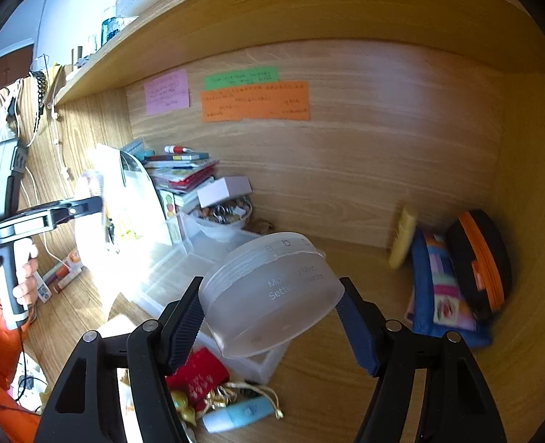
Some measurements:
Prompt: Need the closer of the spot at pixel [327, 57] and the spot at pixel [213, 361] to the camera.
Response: the spot at pixel [213, 361]

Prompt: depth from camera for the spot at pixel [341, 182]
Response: 348 mm

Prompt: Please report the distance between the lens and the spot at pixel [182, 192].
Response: 375 mm

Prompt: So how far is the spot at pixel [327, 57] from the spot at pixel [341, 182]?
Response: 201 mm

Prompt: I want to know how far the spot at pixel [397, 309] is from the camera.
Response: 258 mm

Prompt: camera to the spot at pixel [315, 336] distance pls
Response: 242 mm

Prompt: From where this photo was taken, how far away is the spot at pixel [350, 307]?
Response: 87 mm

